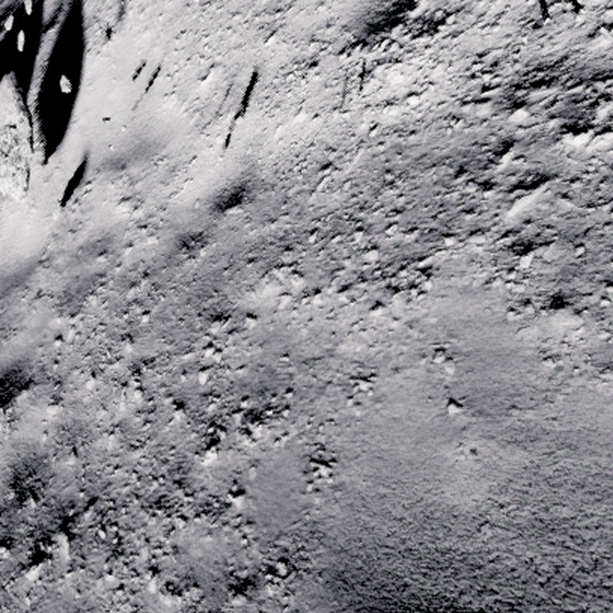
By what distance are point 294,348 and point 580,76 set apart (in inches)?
66.2

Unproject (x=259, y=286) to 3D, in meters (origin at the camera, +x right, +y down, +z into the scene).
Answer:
(-0.24, -0.10, 2.56)

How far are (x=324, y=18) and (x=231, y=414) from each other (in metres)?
2.39

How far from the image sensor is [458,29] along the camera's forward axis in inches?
93.2

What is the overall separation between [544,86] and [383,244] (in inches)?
37.6

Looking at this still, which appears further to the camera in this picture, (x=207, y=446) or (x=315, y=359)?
(x=207, y=446)

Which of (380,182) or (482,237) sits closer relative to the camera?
(482,237)

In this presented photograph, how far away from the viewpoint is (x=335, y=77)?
277 centimetres

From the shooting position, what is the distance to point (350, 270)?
225cm

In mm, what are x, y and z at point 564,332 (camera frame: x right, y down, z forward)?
(876, 88, 1597)

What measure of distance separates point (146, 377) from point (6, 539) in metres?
1.31

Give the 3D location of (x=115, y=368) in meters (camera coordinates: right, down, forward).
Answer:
(-1.17, 0.38, 3.00)

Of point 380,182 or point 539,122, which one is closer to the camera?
point 539,122

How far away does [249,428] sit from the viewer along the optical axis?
2.21m

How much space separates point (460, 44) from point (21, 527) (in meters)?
3.57

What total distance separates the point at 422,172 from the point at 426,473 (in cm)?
135

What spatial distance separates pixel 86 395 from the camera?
3061 millimetres

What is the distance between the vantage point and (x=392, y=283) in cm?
208

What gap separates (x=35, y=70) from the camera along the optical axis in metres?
5.38

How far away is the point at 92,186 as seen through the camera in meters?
4.07

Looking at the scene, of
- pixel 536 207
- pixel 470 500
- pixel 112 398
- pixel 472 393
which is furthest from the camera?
pixel 112 398

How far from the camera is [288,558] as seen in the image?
1840 millimetres

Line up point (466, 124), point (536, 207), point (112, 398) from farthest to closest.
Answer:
point (112, 398) > point (466, 124) > point (536, 207)
